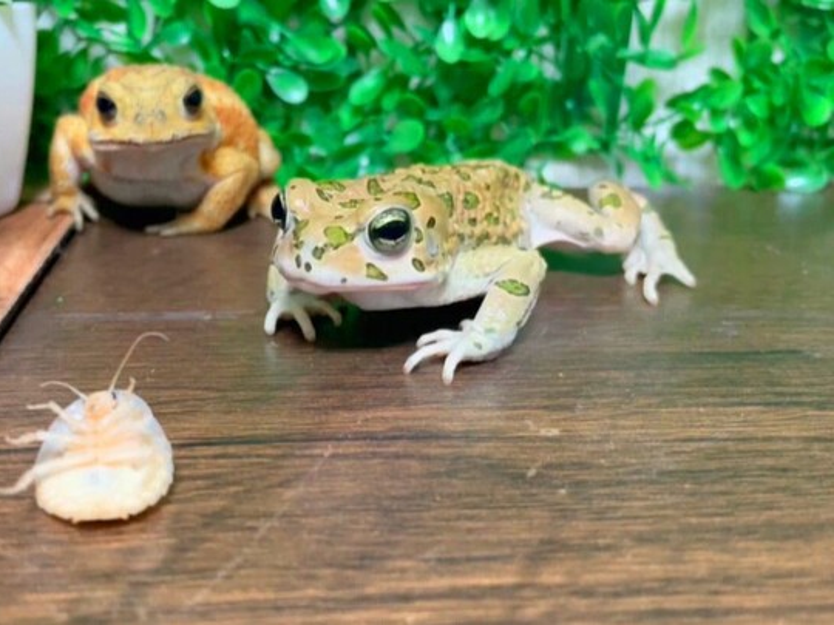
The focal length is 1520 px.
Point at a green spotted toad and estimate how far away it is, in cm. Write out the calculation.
Location: (450, 247)
Opposite edges: (274, 256), (669, 238)
Apparent span = sqrt((669 - 274)**2 + (256 - 238)**2) = 395 px
Actual span ~ 6.8 cm
Depth = focal length * actual span / apparent span = 1520 * 6.8 / 395 = 26.2 cm
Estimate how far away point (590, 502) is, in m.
0.21
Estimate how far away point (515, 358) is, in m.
0.26
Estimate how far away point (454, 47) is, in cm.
33.4
